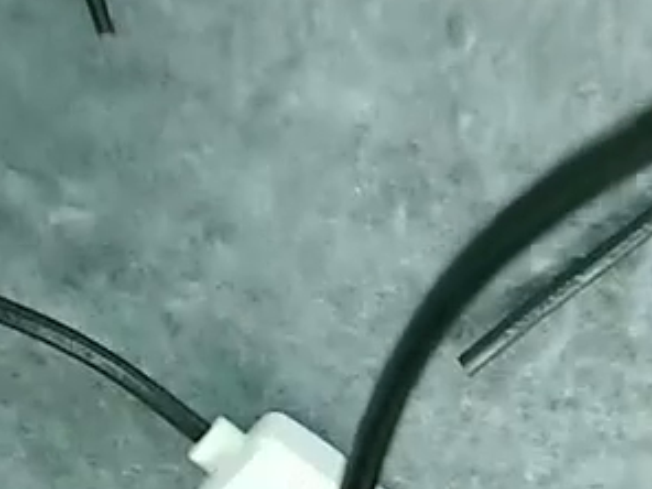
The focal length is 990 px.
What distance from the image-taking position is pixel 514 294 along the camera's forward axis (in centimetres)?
21.1

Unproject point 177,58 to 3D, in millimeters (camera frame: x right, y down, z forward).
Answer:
(-30, -37, 211)

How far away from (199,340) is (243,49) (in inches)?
2.45

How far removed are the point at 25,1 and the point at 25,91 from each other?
0.018 meters

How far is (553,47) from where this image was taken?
203 mm

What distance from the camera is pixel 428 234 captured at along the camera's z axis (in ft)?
0.692

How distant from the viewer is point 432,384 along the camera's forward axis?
0.217 metres

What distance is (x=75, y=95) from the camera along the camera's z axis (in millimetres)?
214

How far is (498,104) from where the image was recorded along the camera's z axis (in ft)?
0.675

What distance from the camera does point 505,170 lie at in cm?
20.8

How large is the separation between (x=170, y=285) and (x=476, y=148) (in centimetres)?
7.2

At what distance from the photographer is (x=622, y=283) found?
0.208 meters

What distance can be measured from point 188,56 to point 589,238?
0.091 meters

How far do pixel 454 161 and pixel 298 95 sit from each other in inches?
1.37

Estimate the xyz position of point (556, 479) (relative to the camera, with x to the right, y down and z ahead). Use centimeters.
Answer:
(5.2, 5.3, 21.7)

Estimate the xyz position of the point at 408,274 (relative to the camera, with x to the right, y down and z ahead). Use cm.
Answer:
(1.8, 0.6, 21.3)

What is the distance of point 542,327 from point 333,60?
71mm

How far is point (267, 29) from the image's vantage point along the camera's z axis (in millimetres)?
209
